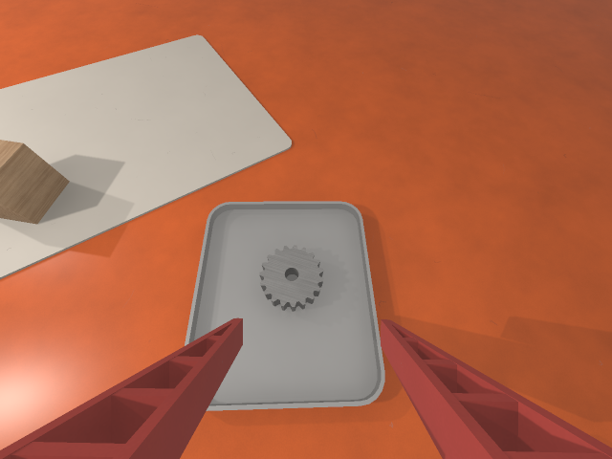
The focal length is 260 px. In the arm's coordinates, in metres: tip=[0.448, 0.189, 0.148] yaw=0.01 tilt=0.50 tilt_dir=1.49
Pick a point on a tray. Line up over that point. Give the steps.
Tray: pixel (289, 341)
Where the gripper would land: (307, 343)
Gap right in the picture ~ -0.014 m
Gap up in the picture ~ 0.001 m
Picture right, in the arm's axes = (cos(yaw), sin(yaw)) = (cos(0.01), sin(0.01)) = (1.000, 0.010)
Picture up, in the arm's axes = (-sin(yaw), cos(yaw)) = (-0.010, 1.000)
Move = gap right * picture right + gap up * picture up = -0.014 * (1.000, 0.010) + 0.001 * (-0.010, 1.000) = (-0.014, 0.001) m
New position = tip + move = (0.448, 0.189) + (-0.014, 0.001) = (0.434, 0.190) m
Distance to move = sqrt((-0.014)**2 + 0.001**2) = 0.014 m
Lined up before the move (within 0.02 m)? 0.014 < 0.02, so yes
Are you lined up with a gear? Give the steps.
Gear: pixel (289, 267)
Where the gripper would land: (307, 343)
Gap right in the picture ~ -0.015 m
Gap up in the picture ~ 0.055 m
Picture right, in the arm's axes = (cos(yaw), sin(yaw)) = (cos(0.01), sin(0.01)) = (1.000, 0.010)
Picture up, in the arm's axes = (-sin(yaw), cos(yaw)) = (-0.010, 1.000)
Move = gap right * picture right + gap up * picture up = -0.015 * (1.000, 0.010) + 0.055 * (-0.010, 1.000) = (-0.016, 0.055) m
New position = tip + move = (0.448, 0.189) + (-0.016, 0.055) = (0.432, 0.244) m
Distance to move = sqrt((-0.016)**2 + 0.055**2) = 0.057 m
Lined up (within 0.02 m)? 0.057 >= 0.02, so no
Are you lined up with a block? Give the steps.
Block: pixel (27, 184)
Where the gripper would land: (307, 343)
Gap right in the picture ~ -0.249 m
Gap up in the picture ~ 0.124 m
Picture right, in the arm's axes = (cos(yaw), sin(yaw)) = (cos(0.01), sin(0.01)) = (1.000, 0.010)
Picture up, in the arm's axes = (-sin(yaw), cos(yaw)) = (-0.010, 1.000)
Move = gap right * picture right + gap up * picture up = -0.249 * (1.000, 0.010) + 0.124 * (-0.010, 1.000) = (-0.250, 0.122) m
New position = tip + move = (0.448, 0.189) + (-0.250, 0.122) = (0.198, 0.311) m
Distance to move = sqrt((-0.250)**2 + 0.122**2) = 0.278 m
Lined up (within 0.02 m)? 0.278 >= 0.02, so no
